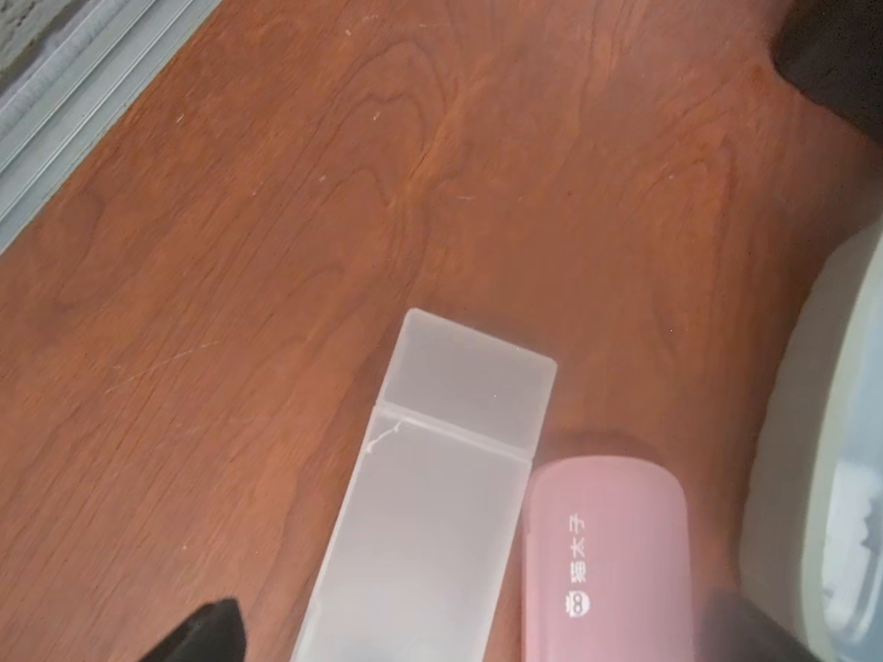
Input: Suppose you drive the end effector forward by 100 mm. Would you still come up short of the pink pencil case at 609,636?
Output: No
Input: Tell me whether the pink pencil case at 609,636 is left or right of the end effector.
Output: Right
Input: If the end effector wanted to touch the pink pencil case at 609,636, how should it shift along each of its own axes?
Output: 56 mm to the right, then 116 mm down, then 73 mm forward
